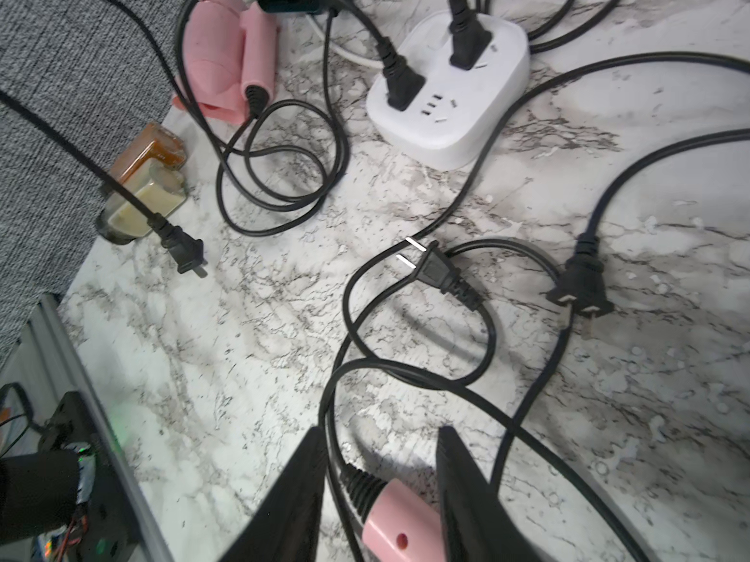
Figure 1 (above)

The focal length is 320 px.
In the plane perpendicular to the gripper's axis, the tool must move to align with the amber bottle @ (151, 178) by 258 millimetres left and 6 millimetres up.
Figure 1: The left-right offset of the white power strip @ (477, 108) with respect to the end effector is 60 millimetres right.
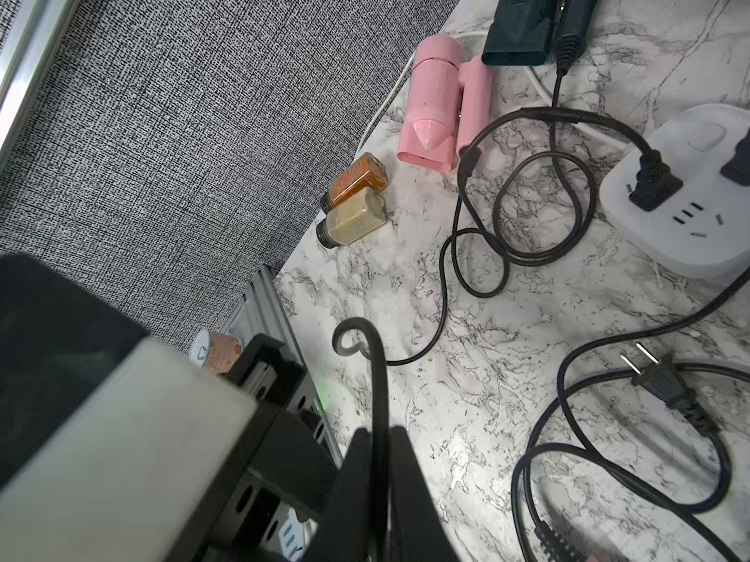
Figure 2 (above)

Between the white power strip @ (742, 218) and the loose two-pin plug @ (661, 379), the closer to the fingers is the loose two-pin plug.
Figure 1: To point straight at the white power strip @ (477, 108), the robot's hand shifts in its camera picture up.
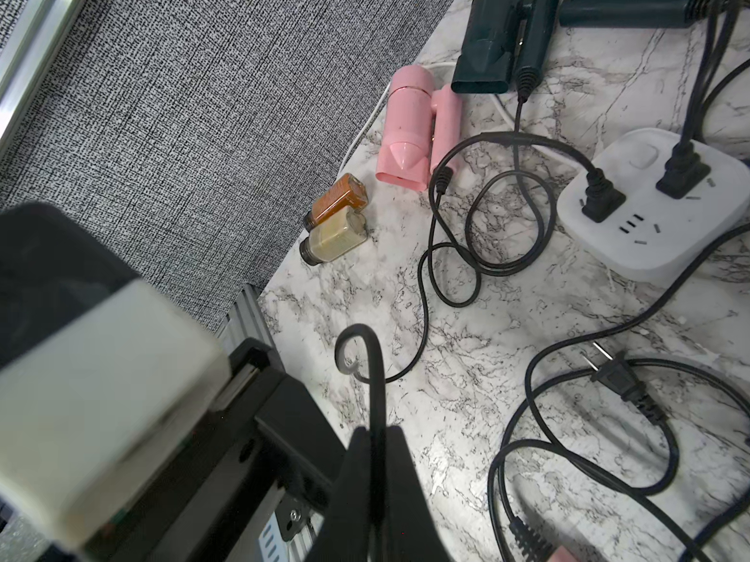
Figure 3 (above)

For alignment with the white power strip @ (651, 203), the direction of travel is right.
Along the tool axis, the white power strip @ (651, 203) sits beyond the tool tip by 180 millimetres.
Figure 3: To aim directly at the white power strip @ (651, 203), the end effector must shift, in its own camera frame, up.
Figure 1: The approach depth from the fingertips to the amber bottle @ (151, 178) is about 296 millimetres.
